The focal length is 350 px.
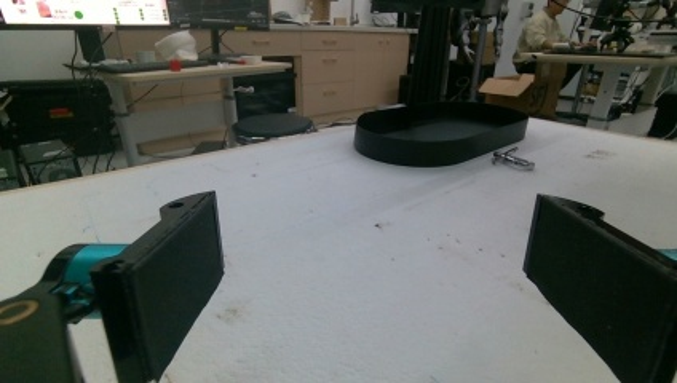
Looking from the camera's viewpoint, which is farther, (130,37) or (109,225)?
(130,37)

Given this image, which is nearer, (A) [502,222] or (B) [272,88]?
(A) [502,222]

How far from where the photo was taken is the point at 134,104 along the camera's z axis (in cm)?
195.3

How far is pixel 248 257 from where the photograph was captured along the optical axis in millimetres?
229

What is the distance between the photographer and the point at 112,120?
206.3 centimetres

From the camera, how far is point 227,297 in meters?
0.194

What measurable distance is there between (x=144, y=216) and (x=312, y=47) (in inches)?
109.89

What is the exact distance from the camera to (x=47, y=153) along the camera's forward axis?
136.3 cm

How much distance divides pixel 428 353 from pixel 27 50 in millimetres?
2871

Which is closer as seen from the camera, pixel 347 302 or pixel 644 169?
pixel 347 302

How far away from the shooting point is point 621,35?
195.2 cm

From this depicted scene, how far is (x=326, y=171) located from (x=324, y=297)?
0.645 ft

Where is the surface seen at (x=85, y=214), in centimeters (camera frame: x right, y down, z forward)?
(-20.6, 1.9, 28.0)

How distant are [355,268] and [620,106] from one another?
9.262ft

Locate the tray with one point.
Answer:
(438,138)

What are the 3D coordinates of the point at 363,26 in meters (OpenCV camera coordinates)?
(0.217, -1.453, 3.033)

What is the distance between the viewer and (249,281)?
207 millimetres

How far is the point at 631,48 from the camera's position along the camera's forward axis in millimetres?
1924
